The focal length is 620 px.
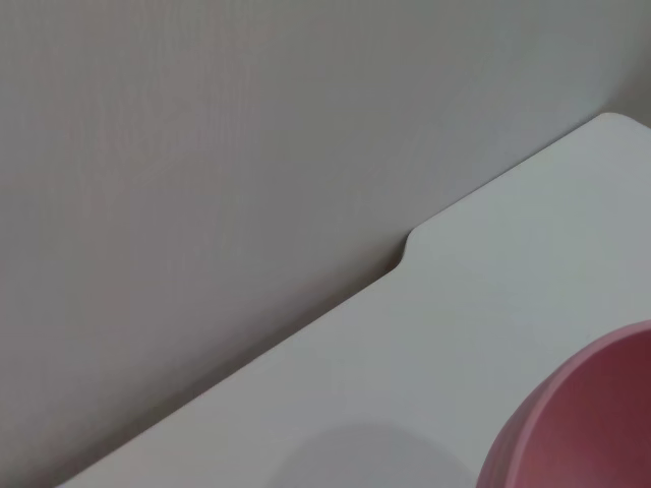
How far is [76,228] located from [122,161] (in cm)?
3.9

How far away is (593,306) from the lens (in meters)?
0.527

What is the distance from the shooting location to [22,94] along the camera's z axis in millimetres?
235

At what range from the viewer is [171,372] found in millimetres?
427

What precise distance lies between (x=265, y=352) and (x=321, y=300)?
8.4 cm

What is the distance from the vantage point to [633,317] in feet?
1.714

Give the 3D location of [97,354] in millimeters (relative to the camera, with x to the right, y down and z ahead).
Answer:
(-127, 62, 359)

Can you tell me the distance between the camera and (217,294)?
409 mm

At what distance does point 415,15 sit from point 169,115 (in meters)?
0.176

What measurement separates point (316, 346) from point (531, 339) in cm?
17.2

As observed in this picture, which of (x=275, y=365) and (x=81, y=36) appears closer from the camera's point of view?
(x=81, y=36)

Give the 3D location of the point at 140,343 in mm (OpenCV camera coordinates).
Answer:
(-109, 59, 383)

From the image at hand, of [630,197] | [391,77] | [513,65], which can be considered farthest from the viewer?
[630,197]

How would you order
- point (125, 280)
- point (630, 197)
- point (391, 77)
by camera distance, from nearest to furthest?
point (125, 280) < point (391, 77) < point (630, 197)

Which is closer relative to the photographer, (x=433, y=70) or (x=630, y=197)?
(x=433, y=70)

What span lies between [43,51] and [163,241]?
13.0 cm

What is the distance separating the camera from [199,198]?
340mm

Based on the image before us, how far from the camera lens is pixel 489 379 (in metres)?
0.460

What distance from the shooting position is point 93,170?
27.9 centimetres

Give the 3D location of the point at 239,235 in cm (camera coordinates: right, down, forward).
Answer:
(-4.9, -0.7, 38.7)

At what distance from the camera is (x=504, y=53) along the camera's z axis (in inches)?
19.46

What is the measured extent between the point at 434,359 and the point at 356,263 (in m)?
0.110
